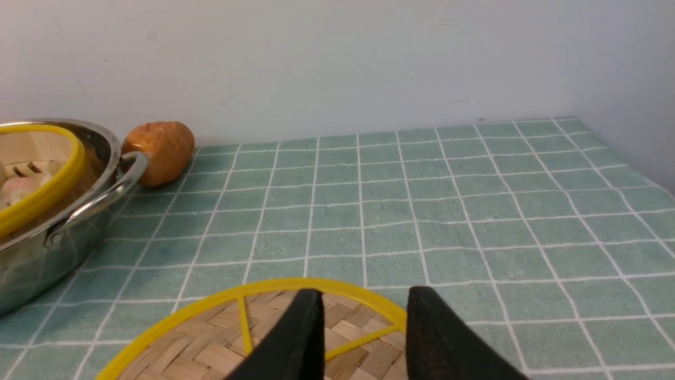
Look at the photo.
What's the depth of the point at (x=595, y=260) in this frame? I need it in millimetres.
331 millimetres
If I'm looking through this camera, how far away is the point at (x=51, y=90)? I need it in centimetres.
50.4 centimetres
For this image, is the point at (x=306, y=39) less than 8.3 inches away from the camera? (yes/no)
no
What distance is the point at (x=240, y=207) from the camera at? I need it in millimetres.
426 millimetres
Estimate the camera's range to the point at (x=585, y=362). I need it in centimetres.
26.6 centimetres
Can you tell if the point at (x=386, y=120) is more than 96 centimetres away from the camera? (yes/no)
no
